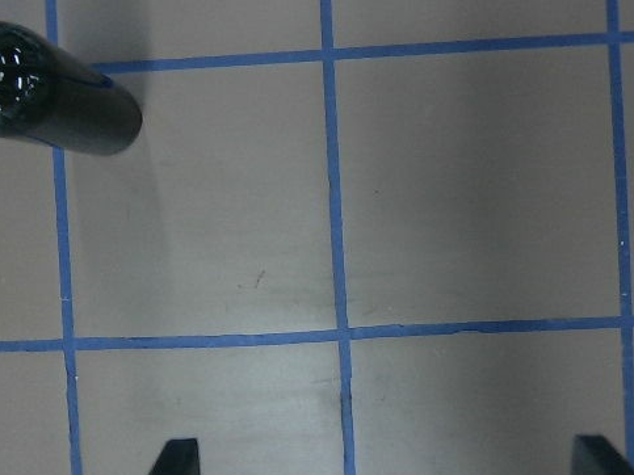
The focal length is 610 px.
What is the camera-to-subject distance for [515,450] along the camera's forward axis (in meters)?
0.521

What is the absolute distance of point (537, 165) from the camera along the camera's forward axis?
51.1 cm

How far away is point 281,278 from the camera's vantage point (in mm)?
530

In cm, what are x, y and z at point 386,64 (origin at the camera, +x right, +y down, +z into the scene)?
(6.0, -14.8, 51.7)

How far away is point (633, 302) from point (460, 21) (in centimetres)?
28.1

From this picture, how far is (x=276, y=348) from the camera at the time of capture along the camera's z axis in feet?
1.746

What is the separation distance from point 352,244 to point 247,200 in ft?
0.325

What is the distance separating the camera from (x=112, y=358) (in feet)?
1.781

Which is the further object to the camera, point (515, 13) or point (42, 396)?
point (42, 396)

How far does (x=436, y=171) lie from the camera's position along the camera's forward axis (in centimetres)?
51.7

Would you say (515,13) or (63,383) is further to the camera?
(63,383)

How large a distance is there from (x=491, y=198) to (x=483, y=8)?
162 mm

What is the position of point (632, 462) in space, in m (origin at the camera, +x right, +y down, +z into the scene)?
(0.270, 0.193, 0.513)

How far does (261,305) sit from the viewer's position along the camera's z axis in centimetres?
53.2

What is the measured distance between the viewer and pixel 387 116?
0.518 metres

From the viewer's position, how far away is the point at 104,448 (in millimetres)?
546

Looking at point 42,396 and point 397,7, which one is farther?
point 42,396

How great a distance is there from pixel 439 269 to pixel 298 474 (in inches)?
8.55

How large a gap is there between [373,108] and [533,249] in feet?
0.600

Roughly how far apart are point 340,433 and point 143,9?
16.02 inches

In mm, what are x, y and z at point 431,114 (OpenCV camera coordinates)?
(98, -105, 515)
